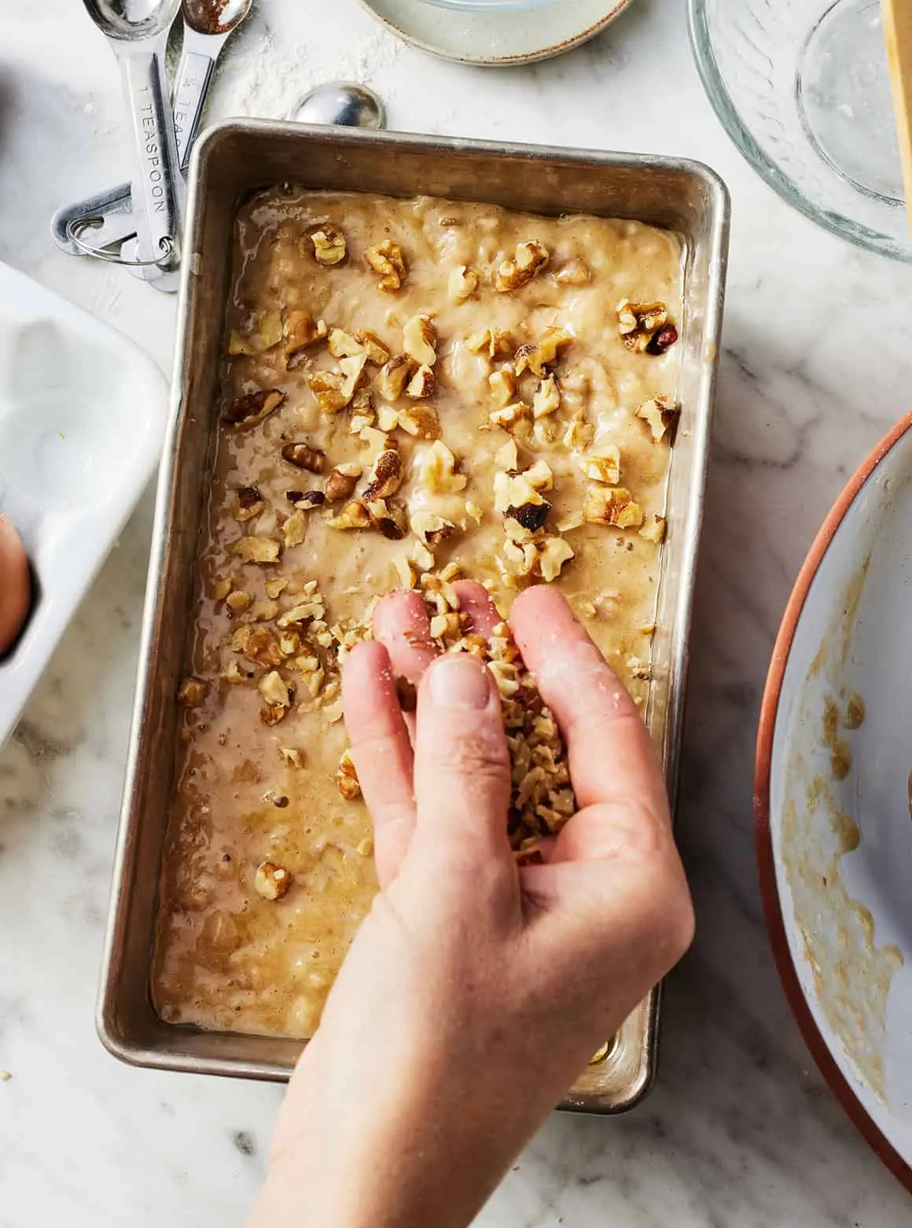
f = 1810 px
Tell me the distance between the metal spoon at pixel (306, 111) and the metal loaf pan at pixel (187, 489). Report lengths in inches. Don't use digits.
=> five inches
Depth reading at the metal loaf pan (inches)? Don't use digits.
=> eighteen inches
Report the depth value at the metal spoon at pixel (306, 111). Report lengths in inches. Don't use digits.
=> twenty inches
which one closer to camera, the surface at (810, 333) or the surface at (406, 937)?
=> the surface at (406, 937)
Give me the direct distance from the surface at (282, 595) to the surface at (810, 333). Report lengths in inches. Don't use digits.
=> six inches
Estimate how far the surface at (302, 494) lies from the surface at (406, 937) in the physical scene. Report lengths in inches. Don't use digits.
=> six inches
